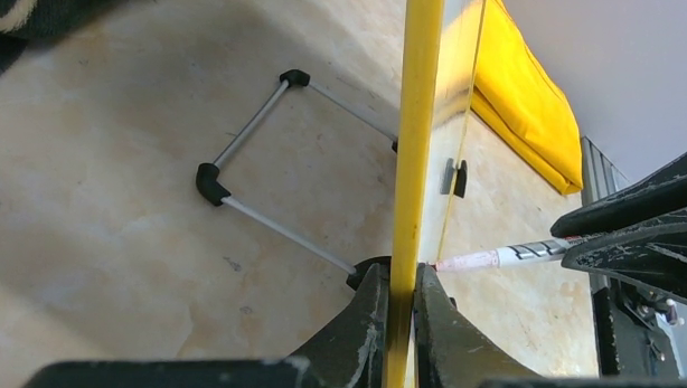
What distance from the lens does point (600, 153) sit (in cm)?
81.6

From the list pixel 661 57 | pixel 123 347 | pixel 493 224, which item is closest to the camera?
pixel 123 347

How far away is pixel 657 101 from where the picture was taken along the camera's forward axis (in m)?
0.737

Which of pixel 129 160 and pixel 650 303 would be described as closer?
pixel 129 160

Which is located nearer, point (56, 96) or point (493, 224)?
point (56, 96)

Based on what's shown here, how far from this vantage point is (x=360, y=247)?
0.316 metres

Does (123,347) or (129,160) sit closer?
(123,347)

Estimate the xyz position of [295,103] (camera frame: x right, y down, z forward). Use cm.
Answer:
(-3.4, -6.6, 36.6)

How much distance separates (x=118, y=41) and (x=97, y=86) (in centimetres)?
4.1

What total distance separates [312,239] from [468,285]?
0.138 m

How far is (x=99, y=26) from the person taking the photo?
0.296 meters

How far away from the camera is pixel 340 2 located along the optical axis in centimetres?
51.7

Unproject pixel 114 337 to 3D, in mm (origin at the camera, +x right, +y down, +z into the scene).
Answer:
(-90, 57, 201)

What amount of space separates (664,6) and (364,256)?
660mm

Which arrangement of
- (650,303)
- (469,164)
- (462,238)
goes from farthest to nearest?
(650,303) → (469,164) → (462,238)

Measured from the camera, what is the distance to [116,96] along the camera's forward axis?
0.273 meters

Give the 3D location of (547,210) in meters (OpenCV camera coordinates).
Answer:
(0.237, 0.019, 0.536)

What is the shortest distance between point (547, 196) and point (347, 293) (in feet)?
1.223

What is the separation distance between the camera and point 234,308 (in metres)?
0.239

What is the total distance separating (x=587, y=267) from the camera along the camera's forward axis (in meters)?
0.215

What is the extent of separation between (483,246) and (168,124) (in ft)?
0.865

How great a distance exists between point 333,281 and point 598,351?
30.0 cm

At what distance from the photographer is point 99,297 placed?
8.15 inches
